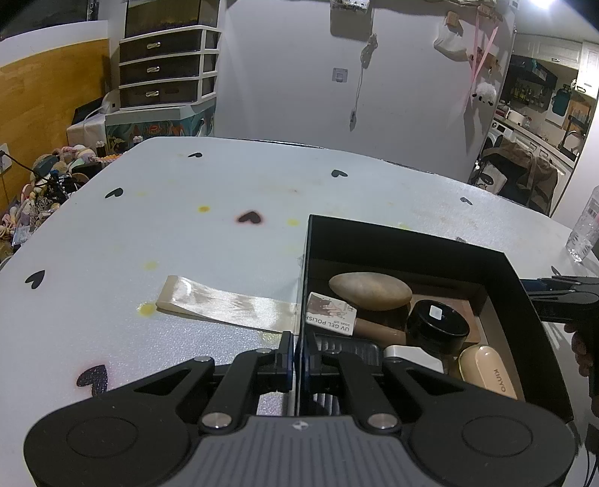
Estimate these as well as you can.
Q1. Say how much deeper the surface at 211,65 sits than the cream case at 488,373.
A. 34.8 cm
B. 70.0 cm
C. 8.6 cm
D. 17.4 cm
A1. B

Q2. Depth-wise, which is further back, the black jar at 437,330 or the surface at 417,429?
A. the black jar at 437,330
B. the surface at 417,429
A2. A

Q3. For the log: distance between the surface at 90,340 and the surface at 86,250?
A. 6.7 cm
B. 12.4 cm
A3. B

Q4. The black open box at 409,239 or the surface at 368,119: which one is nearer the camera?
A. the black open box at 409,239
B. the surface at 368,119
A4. A

